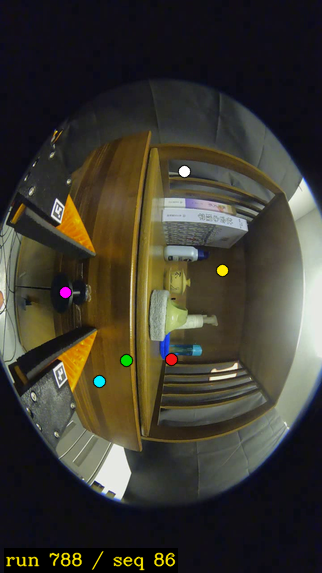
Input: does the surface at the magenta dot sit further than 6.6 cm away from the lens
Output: Yes.
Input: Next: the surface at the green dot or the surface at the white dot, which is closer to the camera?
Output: Between the surface at the green dot and the surface at the white dot, the lens is nearest to the surface at the green dot.
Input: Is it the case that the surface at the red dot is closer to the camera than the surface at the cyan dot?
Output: No.
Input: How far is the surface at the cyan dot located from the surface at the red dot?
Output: The real-world distance between the surface at the cyan dot and the surface at the red dot is approximately 42.1 cm.
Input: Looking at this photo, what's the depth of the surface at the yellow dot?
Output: In camera coordinates, the surface at the yellow dot has a depth of 48.3 cm.
